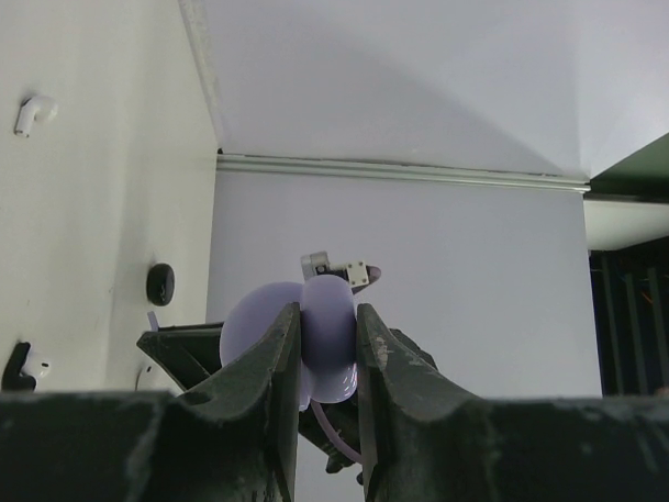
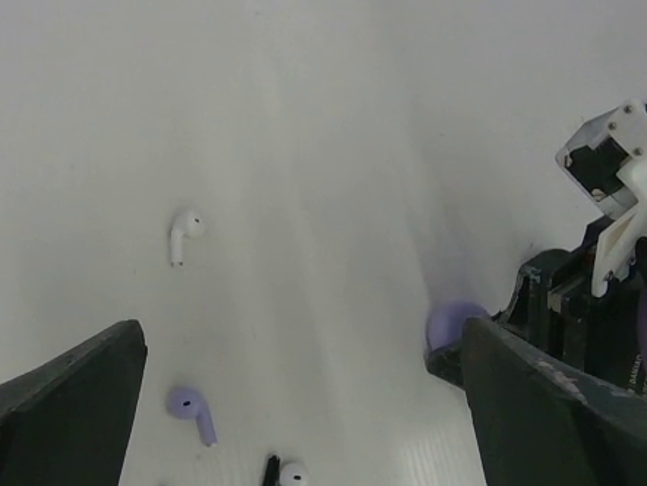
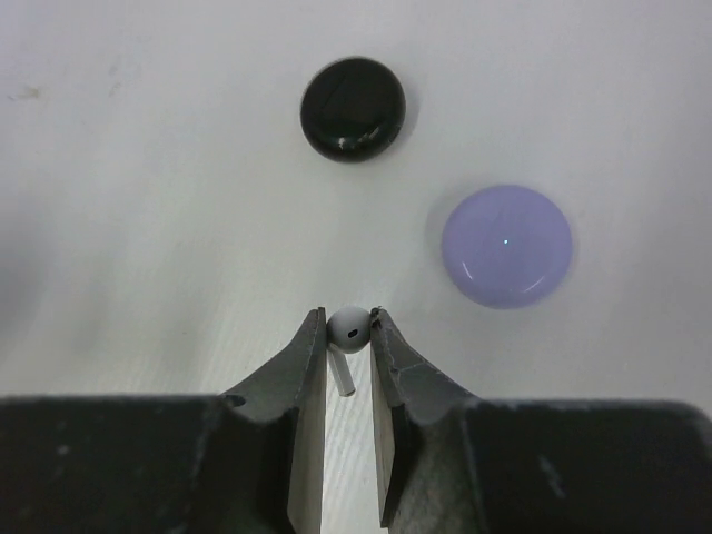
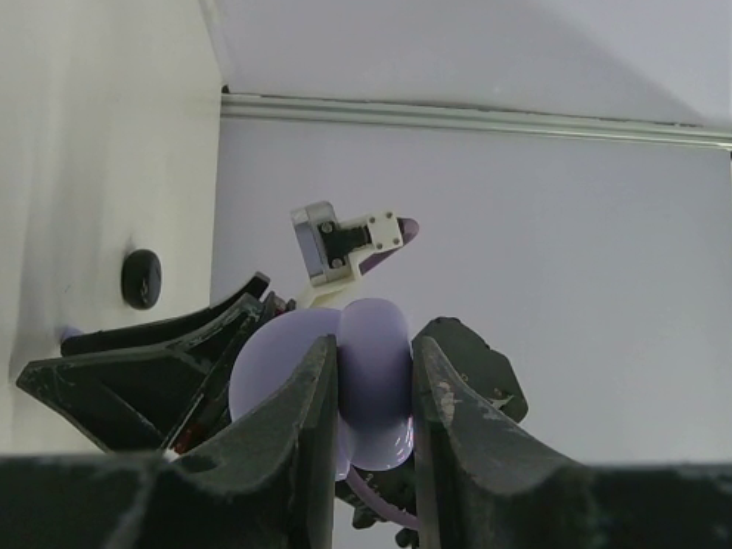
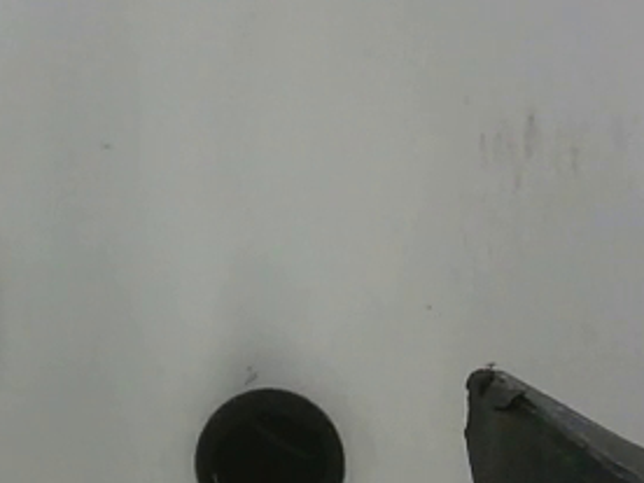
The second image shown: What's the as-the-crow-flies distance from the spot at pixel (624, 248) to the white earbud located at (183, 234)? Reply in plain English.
Estimated: 8.6 in.
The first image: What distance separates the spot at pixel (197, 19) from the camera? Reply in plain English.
23.2 in or so.
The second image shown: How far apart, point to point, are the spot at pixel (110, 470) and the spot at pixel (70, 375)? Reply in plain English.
The distance is about 1.2 in.
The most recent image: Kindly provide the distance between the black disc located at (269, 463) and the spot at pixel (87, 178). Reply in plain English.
It comes to 5.2 in.
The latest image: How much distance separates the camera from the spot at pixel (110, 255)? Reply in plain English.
The camera is 13.1 in from the spot at pixel (110, 255).
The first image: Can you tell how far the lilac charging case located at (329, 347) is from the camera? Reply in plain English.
Approximately 5.4 in.
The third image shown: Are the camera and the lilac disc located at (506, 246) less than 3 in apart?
No.
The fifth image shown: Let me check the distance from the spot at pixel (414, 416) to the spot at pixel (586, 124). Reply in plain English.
Straight line: 5.7 in.
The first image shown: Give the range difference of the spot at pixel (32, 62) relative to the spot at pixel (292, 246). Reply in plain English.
Depth difference is -28.7 in.
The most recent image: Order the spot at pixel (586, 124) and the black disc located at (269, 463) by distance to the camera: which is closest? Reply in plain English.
Looks like the black disc located at (269, 463).
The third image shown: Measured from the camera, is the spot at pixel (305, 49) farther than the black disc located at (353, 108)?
Yes.
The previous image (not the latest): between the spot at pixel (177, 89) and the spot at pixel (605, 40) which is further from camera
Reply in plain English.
The spot at pixel (605, 40).
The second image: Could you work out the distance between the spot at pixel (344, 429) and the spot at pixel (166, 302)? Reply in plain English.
My estimate is 4.8 in.
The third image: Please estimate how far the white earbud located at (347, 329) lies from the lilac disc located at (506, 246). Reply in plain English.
My estimate is 2.8 in.
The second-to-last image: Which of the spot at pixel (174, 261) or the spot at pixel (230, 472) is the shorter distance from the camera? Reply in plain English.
Should be the spot at pixel (230, 472).
